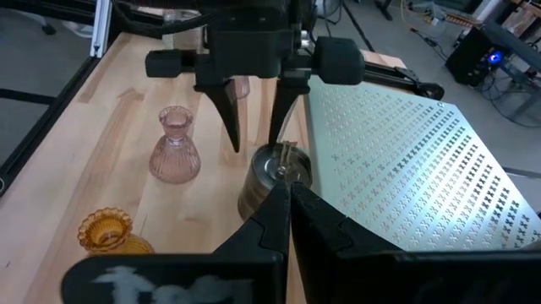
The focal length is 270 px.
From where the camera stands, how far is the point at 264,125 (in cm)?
48.8

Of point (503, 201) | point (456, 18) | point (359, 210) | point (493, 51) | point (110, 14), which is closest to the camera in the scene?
point (359, 210)

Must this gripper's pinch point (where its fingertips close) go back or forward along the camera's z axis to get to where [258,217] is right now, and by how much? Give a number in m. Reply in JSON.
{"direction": "back", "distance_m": 0.034}

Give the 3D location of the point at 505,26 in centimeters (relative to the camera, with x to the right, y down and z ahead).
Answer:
(260.9, -137.0, 303.3)

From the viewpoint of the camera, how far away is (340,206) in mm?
215

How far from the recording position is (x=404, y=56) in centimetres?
310.3

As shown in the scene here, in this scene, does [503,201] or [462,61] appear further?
[462,61]

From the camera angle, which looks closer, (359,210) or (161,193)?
(359,210)

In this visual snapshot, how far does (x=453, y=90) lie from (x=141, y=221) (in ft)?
10.76

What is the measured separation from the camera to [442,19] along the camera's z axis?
4.04m

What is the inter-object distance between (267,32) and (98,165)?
0.29 metres

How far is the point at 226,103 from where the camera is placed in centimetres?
27.6

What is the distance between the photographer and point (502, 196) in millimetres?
268

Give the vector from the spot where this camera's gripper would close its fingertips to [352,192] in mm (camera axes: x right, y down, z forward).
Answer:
(57, 16, 118)

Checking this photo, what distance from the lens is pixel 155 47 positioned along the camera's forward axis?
565 millimetres

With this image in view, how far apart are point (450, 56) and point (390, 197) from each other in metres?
3.79

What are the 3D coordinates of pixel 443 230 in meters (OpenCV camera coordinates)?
(0.142, 0.065, 0.223)

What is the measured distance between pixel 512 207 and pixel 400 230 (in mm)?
138

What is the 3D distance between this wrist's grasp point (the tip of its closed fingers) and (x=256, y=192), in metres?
0.20

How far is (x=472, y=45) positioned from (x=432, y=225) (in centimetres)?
361.9

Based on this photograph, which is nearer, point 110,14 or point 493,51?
point 110,14

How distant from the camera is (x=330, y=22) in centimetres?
322.0

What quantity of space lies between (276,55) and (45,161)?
326 mm

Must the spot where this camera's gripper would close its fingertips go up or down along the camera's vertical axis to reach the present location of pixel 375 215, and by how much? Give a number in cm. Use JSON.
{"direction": "down", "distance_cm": 3.3}

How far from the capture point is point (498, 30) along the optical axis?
2878 mm

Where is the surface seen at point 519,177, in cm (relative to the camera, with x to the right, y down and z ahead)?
(185.4, 20.4, 202.9)

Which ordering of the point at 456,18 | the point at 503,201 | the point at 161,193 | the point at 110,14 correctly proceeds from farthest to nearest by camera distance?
1. the point at 456,18
2. the point at 110,14
3. the point at 161,193
4. the point at 503,201
